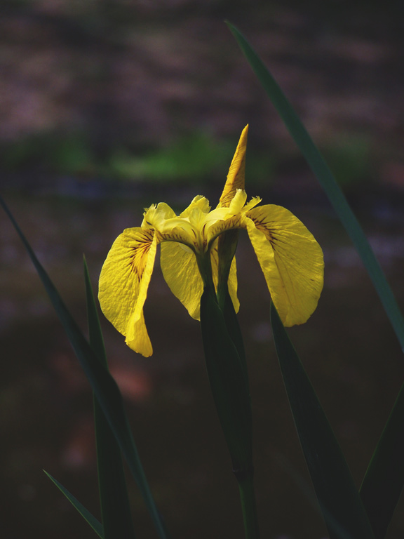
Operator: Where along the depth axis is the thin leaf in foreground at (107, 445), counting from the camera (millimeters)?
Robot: About 283 millimeters
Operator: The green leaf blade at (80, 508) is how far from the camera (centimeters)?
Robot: About 29.0 centimeters
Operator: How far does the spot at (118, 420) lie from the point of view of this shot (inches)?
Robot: About 9.5 inches
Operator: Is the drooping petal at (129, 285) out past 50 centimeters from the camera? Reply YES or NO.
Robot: NO
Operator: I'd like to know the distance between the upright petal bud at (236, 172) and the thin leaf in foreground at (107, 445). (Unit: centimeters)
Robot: About 11.2 centimeters
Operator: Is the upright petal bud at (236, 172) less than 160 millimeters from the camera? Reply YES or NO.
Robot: NO
